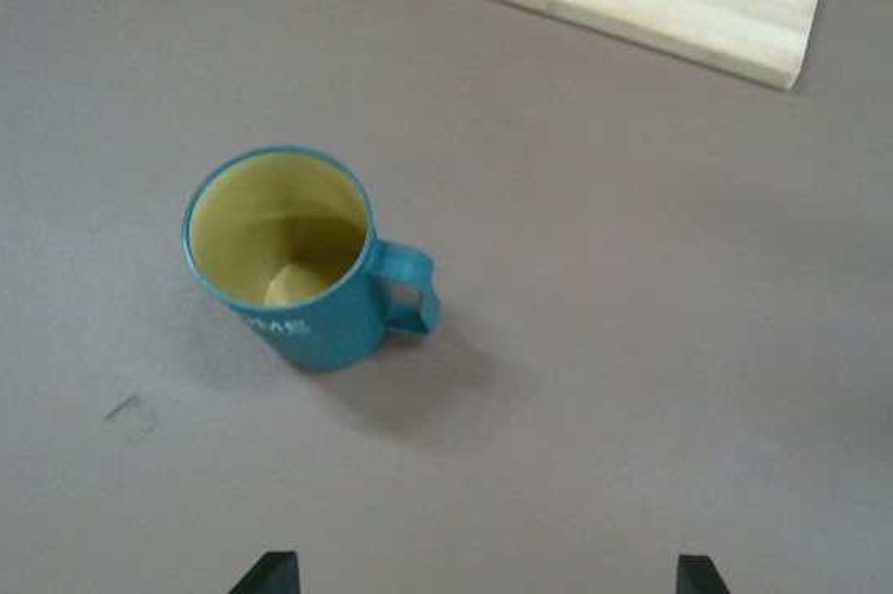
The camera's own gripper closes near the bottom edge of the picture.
In the left-right direction, how far is the cutting board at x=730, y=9 from the fingers? -> From here, 6.0 inches to the right.
Is the cup leftwards compared to the claw? (yes/no) -> yes
In the gripper's camera frame: up or down to point at the cup? -> Up, in the image.
What distance is the cutting board from the camera at? -> I'd say 17.5 inches.
How far vertically does the cutting board sit from the gripper's forward line, in the gripper's own frame? -> Go 10.9 inches up.
